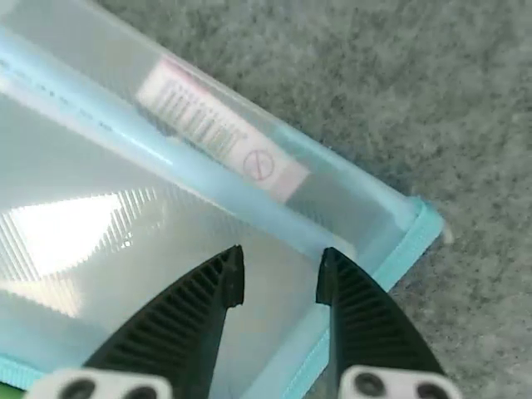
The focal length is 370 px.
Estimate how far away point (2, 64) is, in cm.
11.7
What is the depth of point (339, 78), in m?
0.119
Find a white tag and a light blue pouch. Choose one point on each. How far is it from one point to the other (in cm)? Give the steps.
White tag: pixel (170, 93), depth ≈ 12.0 cm
Light blue pouch: pixel (141, 169), depth ≈ 12.5 cm
Gap in the image plane ≈ 2.6 cm
Depth gap = 12.5 - 12.0 = 0.5 cm
Distance = √(gap in the image plane² + depth gap²) = √(2.6² + 0.5²) = 2.6 cm
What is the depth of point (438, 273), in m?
0.136
